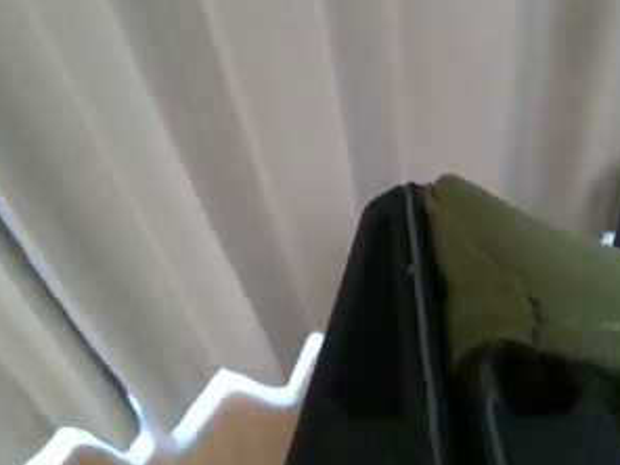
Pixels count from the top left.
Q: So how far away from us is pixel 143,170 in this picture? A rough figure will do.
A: 30 inches
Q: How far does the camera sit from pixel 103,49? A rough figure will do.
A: 26 inches
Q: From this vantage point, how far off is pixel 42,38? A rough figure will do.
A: 26 inches
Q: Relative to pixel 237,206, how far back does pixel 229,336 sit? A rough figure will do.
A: 6 inches
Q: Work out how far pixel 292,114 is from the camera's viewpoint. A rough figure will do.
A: 31 inches
